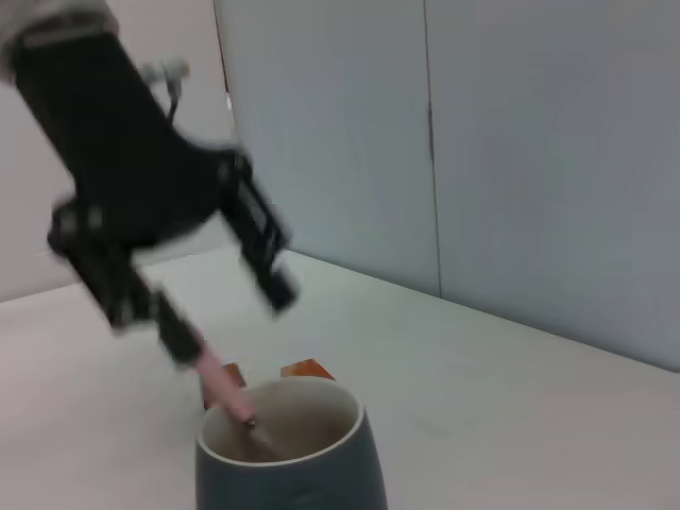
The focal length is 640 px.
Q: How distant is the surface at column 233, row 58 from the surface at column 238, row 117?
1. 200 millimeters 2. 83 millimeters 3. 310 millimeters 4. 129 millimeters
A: 2. 83 millimeters
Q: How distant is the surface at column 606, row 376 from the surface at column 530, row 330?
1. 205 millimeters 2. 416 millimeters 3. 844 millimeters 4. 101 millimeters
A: 4. 101 millimeters
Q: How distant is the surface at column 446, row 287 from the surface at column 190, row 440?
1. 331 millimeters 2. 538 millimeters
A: 1. 331 millimeters
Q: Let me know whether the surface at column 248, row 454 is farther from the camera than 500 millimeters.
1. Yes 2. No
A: 2. No
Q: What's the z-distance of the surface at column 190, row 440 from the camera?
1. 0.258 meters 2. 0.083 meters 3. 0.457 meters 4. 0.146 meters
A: 3. 0.457 meters
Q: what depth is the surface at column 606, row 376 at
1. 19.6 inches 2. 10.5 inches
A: 1. 19.6 inches
